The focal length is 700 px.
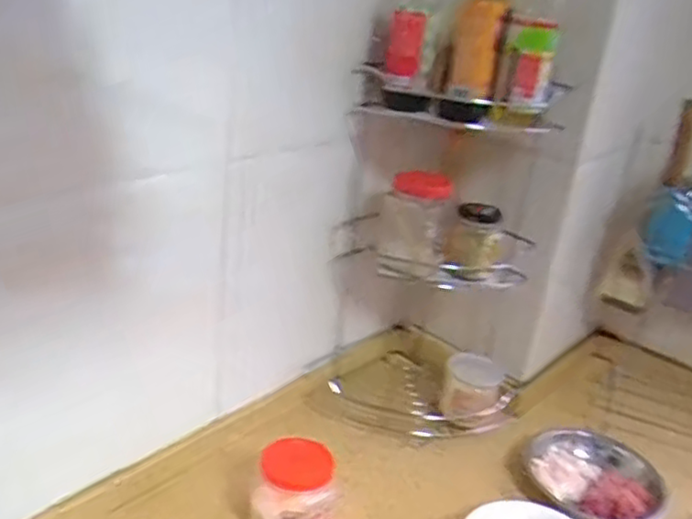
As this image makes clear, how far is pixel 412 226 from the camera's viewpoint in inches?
40.23

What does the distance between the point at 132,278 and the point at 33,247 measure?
12.1 centimetres

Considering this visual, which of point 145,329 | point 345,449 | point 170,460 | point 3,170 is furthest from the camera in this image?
point 345,449

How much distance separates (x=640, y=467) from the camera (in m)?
1.067

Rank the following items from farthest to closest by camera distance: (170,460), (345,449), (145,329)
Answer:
(345,449), (170,460), (145,329)

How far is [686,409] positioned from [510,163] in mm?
567

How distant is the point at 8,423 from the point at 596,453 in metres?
0.831

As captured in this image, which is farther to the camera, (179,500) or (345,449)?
(345,449)

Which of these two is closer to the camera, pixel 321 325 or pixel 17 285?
pixel 17 285

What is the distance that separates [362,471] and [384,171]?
45.9cm

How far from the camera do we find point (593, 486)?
3.442 feet

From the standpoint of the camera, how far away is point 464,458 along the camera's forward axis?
1079mm

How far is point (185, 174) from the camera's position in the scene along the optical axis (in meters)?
0.833

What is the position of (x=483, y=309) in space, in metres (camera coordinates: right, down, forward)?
(0.239, 0.087, 1.213)

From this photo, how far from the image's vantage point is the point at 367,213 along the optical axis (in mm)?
1065

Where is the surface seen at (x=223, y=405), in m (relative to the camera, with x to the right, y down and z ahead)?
(-0.179, 0.213, 1.010)

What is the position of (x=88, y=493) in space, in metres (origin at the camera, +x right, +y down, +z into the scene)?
(-0.327, 0.297, 0.879)

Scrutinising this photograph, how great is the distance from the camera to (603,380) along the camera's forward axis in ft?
4.341

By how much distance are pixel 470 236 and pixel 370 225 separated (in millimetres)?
153

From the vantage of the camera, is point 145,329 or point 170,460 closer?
point 145,329

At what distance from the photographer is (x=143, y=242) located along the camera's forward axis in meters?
0.822

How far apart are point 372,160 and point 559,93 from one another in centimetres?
28.7

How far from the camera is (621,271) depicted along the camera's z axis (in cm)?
123.2
